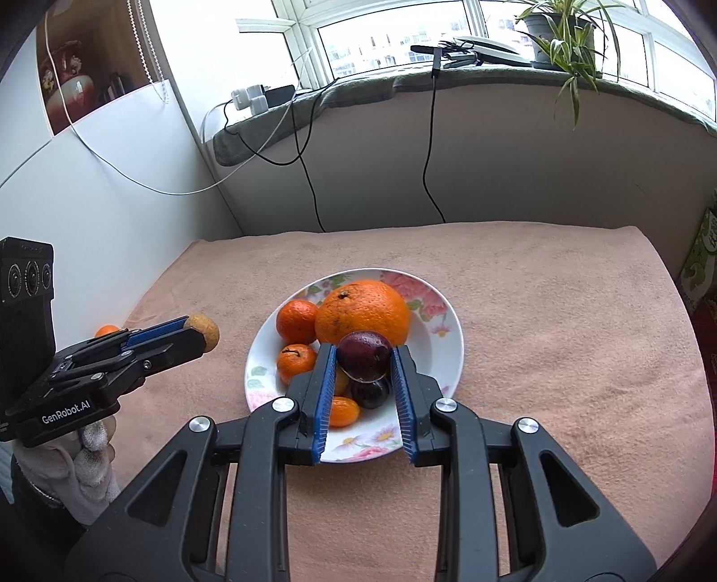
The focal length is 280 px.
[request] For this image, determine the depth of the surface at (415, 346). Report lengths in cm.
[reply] 21.5
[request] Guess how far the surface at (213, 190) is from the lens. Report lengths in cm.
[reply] 58.0
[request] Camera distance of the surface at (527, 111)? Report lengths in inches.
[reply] 11.8
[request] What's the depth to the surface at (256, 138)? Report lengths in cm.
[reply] 46.1
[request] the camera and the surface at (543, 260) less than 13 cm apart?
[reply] no
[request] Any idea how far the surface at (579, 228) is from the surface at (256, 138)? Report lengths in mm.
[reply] 564
